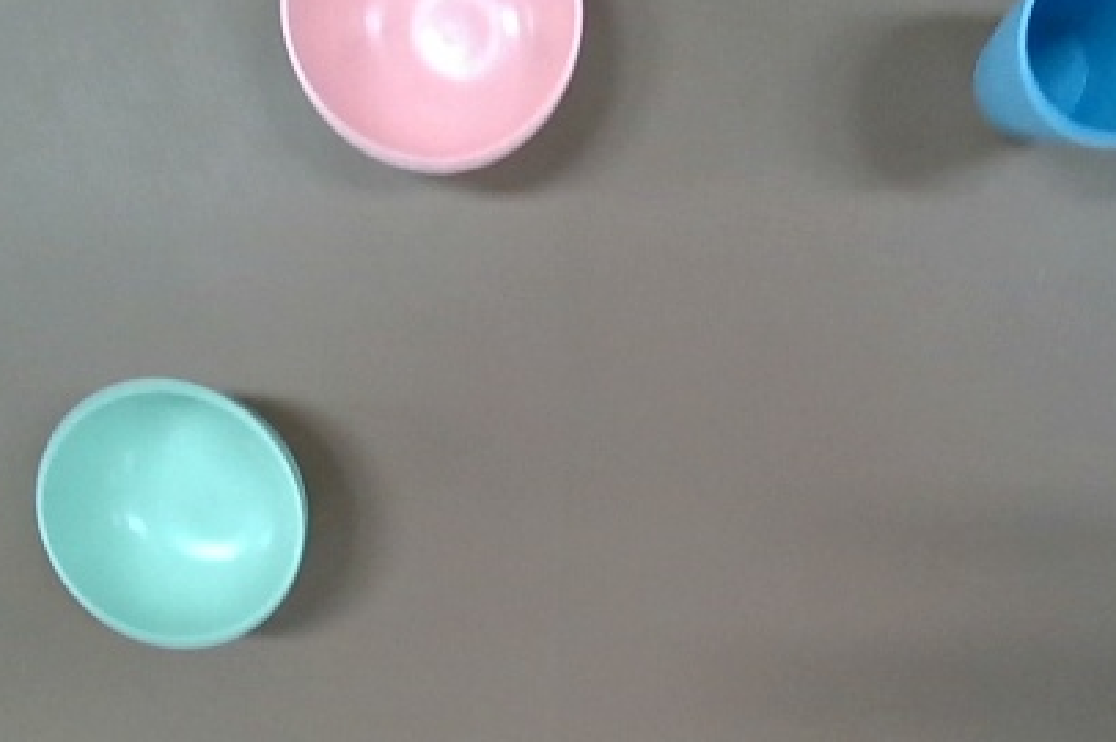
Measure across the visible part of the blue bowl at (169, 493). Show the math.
Real span ≈ 12.9 cm
Edge pixels: (39, 513), (306, 513)
Span in pixels = 306 - 39 = 267 px
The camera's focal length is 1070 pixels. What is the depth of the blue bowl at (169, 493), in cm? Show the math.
Depth = focal length * real span / span in pixels = 1070 * 12.9 / 267 = 51.7 cm
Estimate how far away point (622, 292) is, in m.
0.55
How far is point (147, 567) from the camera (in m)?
0.57
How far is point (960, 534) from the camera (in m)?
0.57
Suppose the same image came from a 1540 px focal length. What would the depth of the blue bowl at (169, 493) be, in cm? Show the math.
Depth = focal length * real span / span in pixels = 1540 * 12.9 / 267 = 74.4 cm
